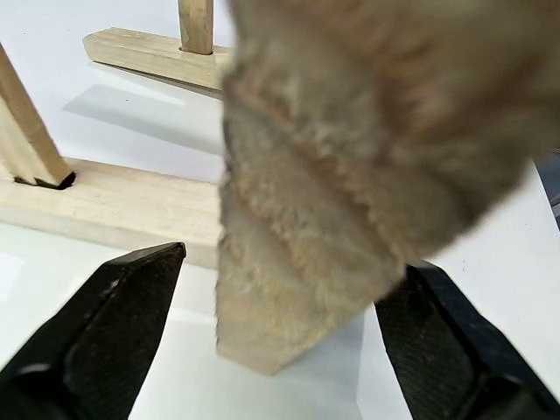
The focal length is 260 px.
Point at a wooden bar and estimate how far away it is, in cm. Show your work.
Location: (199, 38)
Endpoints: (180, 27), (213, 27)
Size in the image = 213 - 180 = 33 px
Physical size ~ 2.8 cm
Depth = focal length * physical size / size in the image = 260 * 2.8 / 33 = 22.1 cm
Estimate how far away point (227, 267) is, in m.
0.079
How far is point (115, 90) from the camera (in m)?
0.233
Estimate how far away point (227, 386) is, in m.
0.113
